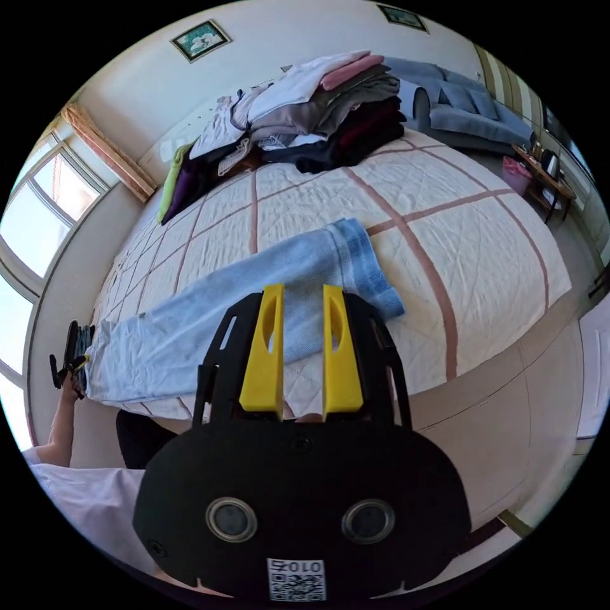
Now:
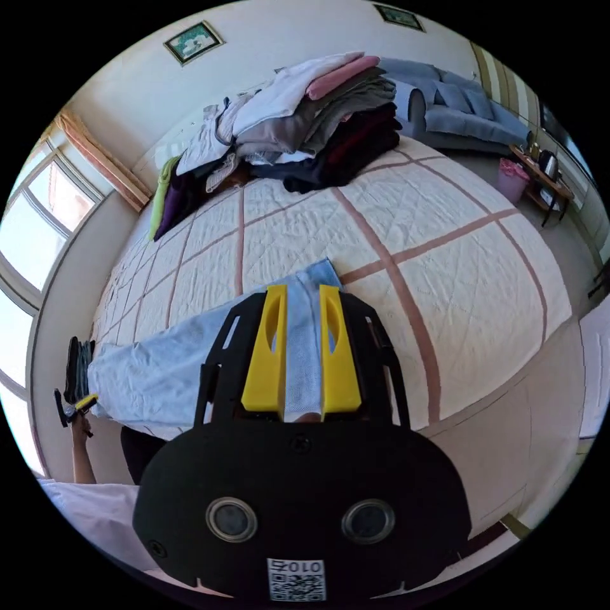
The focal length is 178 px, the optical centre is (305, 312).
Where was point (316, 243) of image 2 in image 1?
[330, 208]
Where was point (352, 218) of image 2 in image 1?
[363, 189]
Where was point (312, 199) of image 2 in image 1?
[323, 177]
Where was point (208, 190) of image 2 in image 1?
[219, 173]
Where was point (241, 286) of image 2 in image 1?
[255, 247]
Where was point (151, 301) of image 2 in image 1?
[158, 275]
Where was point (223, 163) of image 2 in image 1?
[237, 148]
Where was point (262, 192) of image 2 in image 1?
[275, 173]
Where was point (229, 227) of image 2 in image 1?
[242, 203]
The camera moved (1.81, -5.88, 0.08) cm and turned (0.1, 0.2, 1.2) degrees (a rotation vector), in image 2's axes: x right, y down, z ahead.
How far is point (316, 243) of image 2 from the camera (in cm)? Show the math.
Match in image 1: (330, 208)
Lens distortion: too large to triangulate
Estimated depth ≈ 24.5 cm
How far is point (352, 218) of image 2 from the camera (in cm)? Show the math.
Match in image 1: (363, 189)
Lens distortion: too large to triangulate
Estimated depth ≈ 24.1 cm
